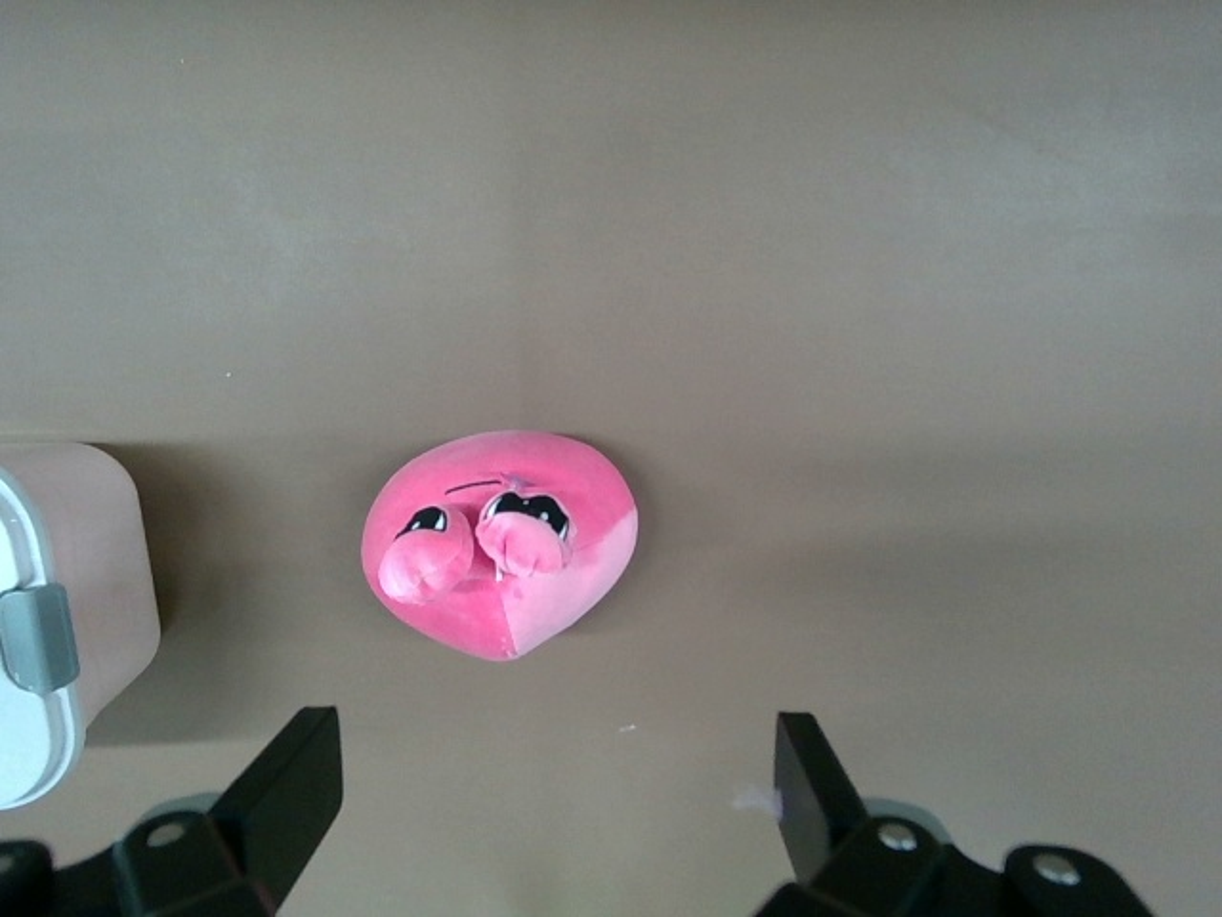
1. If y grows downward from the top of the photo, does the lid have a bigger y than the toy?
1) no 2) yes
2
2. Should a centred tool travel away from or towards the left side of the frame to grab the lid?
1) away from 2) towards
2
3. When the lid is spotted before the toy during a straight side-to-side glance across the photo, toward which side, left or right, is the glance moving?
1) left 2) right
2
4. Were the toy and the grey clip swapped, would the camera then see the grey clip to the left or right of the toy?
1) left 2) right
2
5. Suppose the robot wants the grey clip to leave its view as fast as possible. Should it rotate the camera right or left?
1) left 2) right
2
